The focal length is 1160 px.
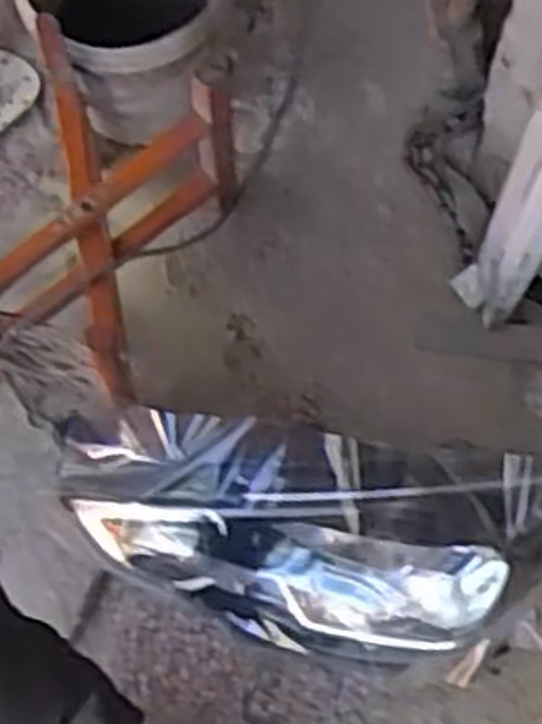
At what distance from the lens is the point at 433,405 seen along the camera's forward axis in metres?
1.568

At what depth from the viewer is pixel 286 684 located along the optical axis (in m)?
1.408

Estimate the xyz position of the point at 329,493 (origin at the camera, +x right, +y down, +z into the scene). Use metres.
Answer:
(0.063, 0.142, 1.244)

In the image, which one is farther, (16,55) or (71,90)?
(16,55)

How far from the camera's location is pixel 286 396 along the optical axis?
5.033 feet

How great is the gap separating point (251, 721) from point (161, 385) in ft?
1.471

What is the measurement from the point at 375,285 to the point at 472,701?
567 millimetres

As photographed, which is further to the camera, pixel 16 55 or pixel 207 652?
pixel 16 55

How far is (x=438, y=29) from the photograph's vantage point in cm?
159.9

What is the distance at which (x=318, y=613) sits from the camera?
4.203 feet

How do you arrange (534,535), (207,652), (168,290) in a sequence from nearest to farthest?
(534,535)
(207,652)
(168,290)

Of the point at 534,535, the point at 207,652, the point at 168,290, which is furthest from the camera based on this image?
the point at 168,290

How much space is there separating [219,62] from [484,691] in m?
0.833

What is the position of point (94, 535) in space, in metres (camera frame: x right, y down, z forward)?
(-0.210, 0.208, 1.379)

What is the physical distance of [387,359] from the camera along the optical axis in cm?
159.5

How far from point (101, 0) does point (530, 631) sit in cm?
104.7

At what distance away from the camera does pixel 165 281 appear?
156.5cm

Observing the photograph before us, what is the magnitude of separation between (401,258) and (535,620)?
0.528 meters

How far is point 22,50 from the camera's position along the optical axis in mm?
1692

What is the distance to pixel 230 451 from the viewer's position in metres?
1.295

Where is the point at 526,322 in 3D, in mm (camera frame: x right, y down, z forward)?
(339, -52, 1529)

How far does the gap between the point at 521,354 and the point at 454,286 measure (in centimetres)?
12.8
